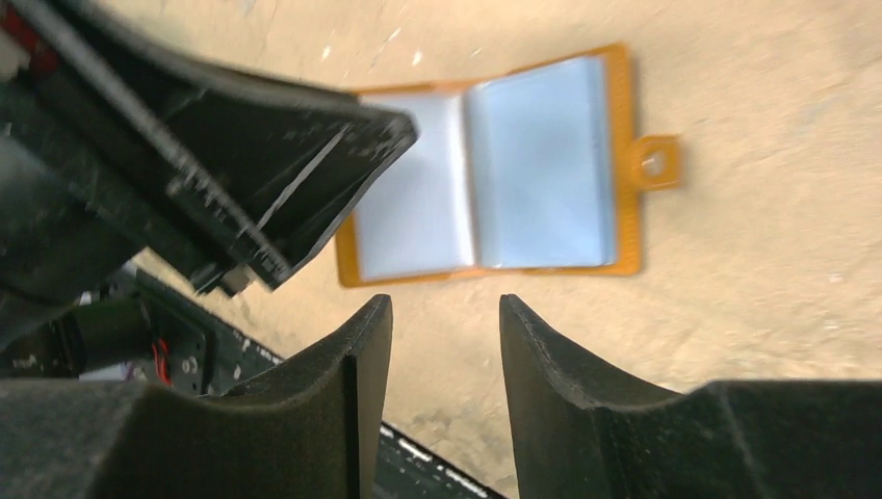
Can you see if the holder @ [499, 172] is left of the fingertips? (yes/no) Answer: no
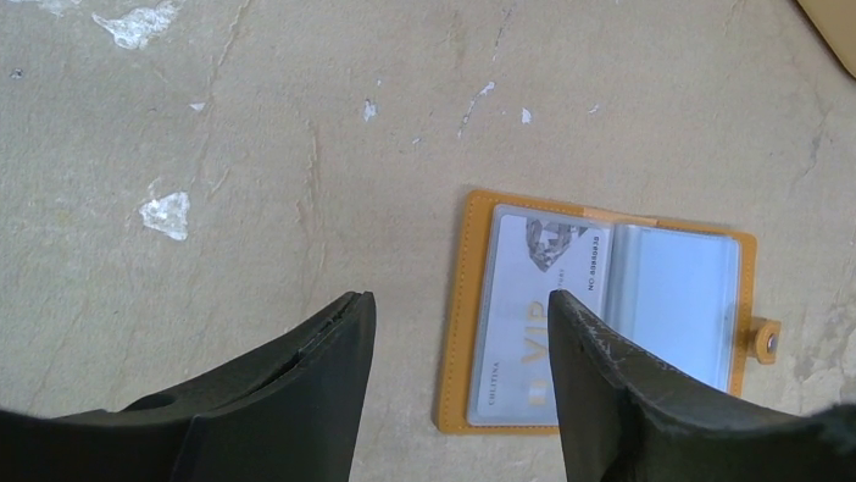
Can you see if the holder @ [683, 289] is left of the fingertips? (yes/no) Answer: no
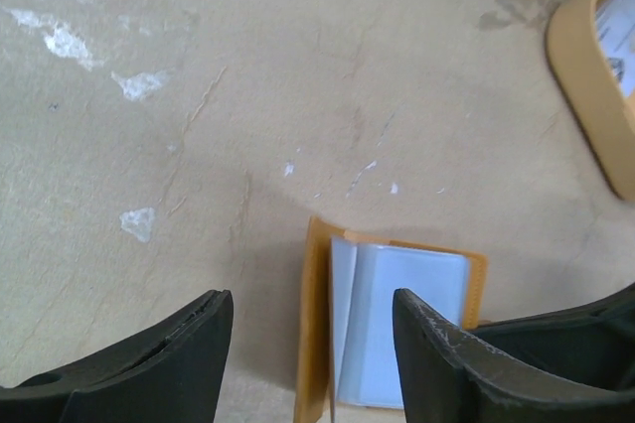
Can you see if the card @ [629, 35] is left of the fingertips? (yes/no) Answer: no
